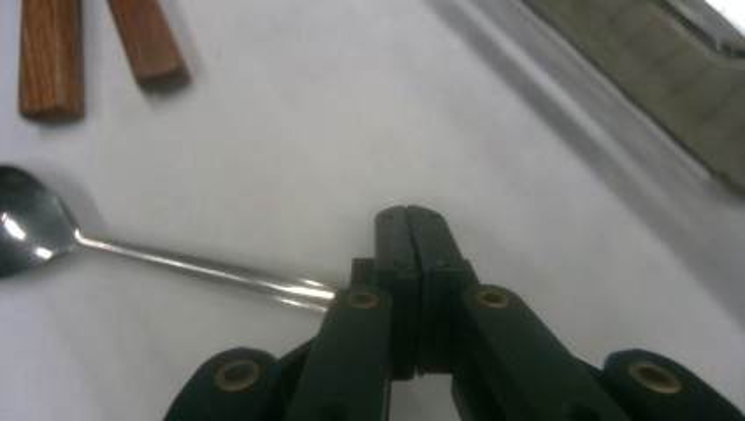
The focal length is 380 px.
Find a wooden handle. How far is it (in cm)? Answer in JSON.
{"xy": [157, 64], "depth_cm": 12.1}
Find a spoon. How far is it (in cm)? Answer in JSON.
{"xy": [39, 232], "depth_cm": 12.1}
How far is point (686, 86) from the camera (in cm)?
9.9
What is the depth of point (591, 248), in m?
0.111
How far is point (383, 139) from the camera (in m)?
0.122
